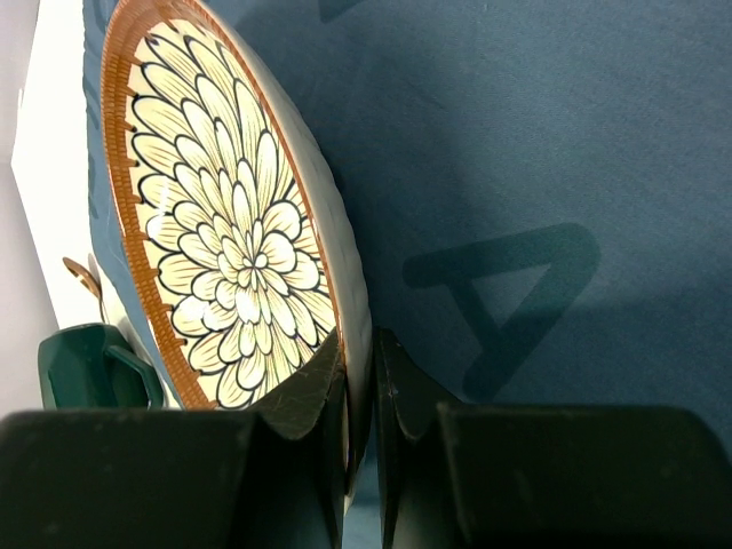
[request] What's the z-distance of the point at [318, 286] from the camera? I need it in inches.
[reply] The depth is 6.7 in.
[request] What is the distance between the camera and the plate at [229, 252]? I need it in inches.
[reply] About 8.5 in.
[request] distance from camera to the point at [553, 104]? I need it in inches.
[reply] Estimated at 4.1 in.
[request] Calculate the distance from the plate at [229, 252] to the point at [613, 348]. I need it in inches.
[reply] I'd say 6.6 in.
[request] Find the distance between the point at [372, 227] and the camera. I need it in inches.
[reply] Estimated at 6.0 in.
[request] what depth is the point at [47, 313] at
I need it in inches.
[reply] Estimated at 29.9 in.
[request] Give the depth of the point at [613, 348] relative to the camera. I need it in inches.
[reply] The depth is 4.1 in.
[request] Hey, which is nearer the camera, the point at [182, 317] or the point at [700, 396]?
[reply] The point at [700, 396] is closest.
